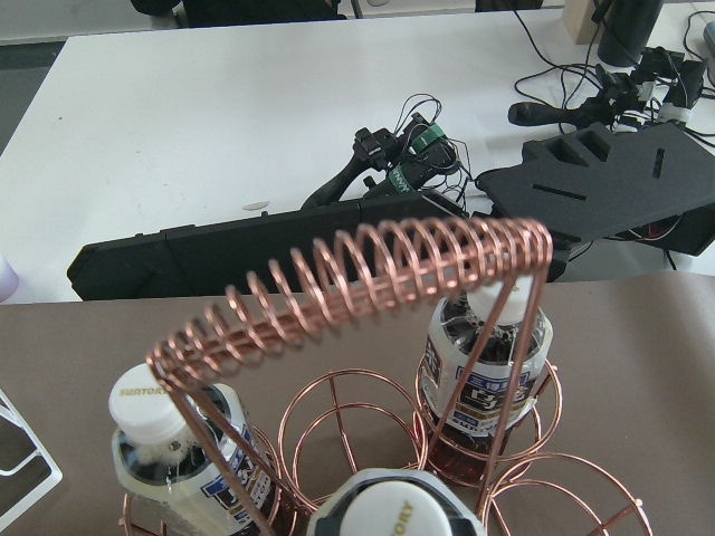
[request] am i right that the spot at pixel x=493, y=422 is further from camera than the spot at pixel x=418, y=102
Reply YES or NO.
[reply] NO.
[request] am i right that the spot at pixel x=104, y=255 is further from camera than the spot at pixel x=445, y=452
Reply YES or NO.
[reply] YES.
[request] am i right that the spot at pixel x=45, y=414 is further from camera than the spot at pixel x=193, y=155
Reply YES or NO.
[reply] NO.
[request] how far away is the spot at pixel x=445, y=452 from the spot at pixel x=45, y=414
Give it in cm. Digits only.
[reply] 33.3
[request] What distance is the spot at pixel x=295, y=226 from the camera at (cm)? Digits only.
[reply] 49.9
